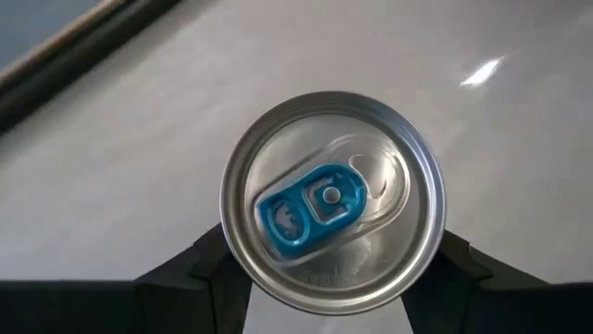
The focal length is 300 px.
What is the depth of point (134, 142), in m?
0.214
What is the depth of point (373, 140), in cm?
8.0
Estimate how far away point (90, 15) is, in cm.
21.9
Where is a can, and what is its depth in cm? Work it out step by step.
Location: (336, 258)
Edges: (220, 203), (445, 203)
Span in pixels = 445 - 220 = 225 px
Actual span: about 5.6 cm
Depth = focal length * actual span / span in pixels = 300 * 5.6 / 225 = 7.5 cm
